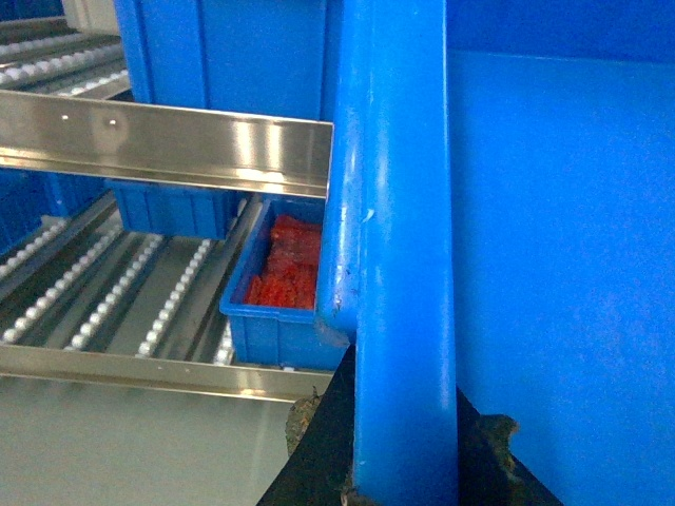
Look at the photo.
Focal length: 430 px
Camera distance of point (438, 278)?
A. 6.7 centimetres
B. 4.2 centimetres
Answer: A
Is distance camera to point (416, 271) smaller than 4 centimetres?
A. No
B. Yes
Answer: A
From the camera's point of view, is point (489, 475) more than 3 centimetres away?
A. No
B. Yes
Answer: B
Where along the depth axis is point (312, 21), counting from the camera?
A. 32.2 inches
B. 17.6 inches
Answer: B
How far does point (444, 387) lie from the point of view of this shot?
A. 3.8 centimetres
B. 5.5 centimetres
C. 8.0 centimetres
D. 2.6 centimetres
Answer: C
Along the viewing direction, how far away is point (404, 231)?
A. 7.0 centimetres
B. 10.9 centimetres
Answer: A
